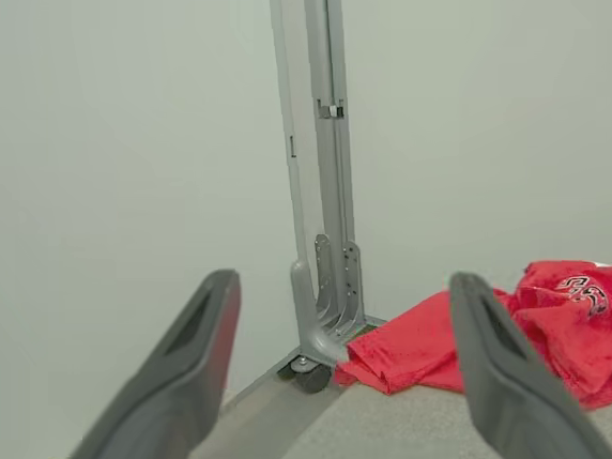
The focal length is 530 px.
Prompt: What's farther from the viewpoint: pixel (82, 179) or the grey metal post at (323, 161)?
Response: grey metal post at (323, 161)

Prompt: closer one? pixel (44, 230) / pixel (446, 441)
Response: pixel (446, 441)

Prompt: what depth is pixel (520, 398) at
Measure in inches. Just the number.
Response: 2.9

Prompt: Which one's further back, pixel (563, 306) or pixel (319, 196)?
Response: pixel (319, 196)

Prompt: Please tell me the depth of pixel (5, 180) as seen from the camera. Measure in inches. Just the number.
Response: 21.3

